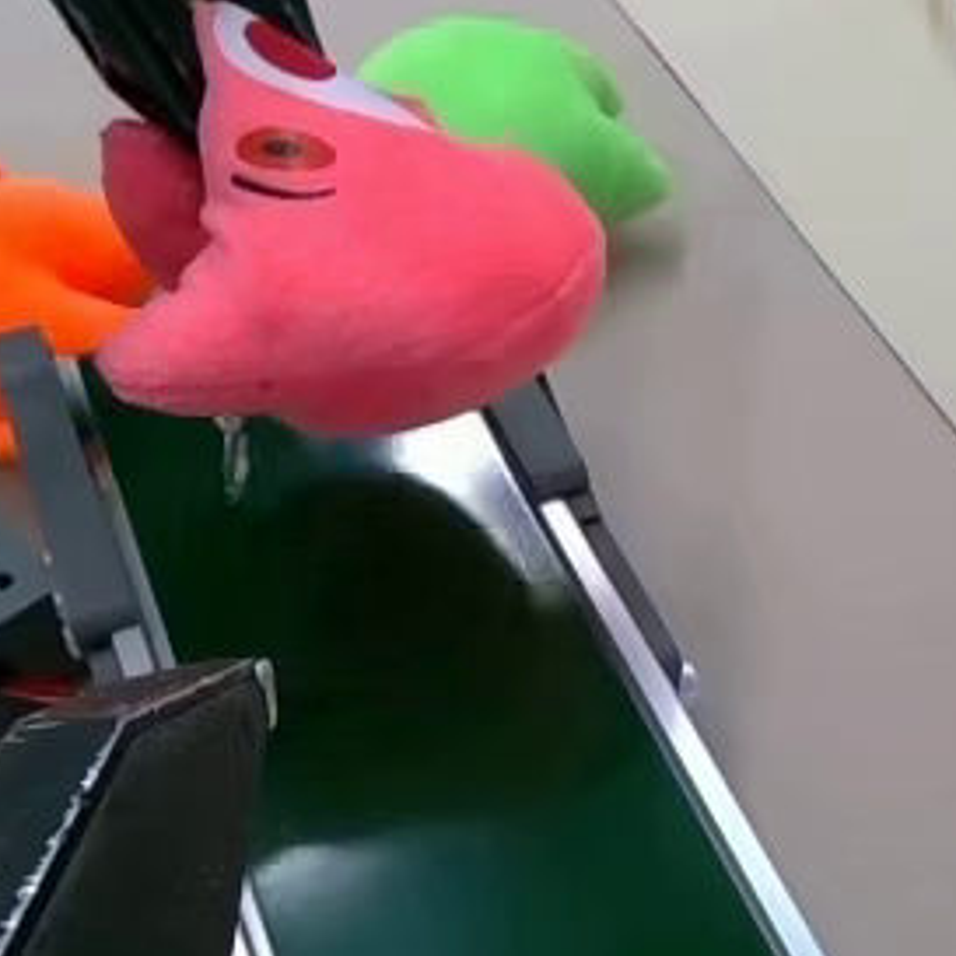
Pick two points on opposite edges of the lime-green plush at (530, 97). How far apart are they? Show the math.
True span ≈ 8.6 cm
Edge pixels: (419, 29), (669, 183)
Span in pixels = √((669 − 419)² + (183 − 29)²) = 294 px
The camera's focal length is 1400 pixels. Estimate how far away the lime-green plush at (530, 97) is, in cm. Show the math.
Distance = focal length × true span ÷ span in pixels = 1400 × 8.6 ÷ 294 = 41.0 cm
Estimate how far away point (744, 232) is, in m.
0.42
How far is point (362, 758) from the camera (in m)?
0.25
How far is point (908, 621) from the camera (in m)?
0.34
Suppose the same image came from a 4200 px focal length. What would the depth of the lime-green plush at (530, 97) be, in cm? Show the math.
Distance = focal length × true span ÷ span in pixels = 4200 × 8.6 ÷ 294 = 122.9 cm
